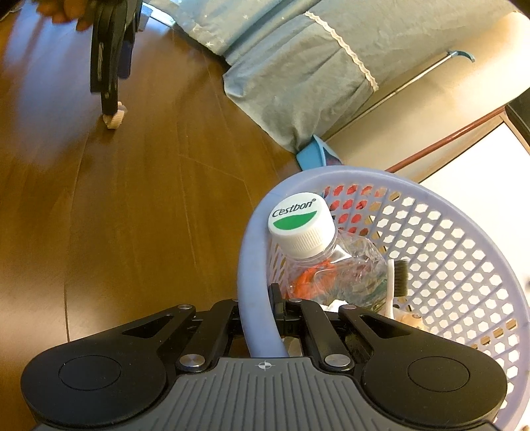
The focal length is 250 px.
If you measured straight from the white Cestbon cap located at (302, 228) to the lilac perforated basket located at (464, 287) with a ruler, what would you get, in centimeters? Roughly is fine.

19

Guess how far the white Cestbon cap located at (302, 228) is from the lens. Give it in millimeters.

113

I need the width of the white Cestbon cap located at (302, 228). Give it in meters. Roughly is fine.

0.03

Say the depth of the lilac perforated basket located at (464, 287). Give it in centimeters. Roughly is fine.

18

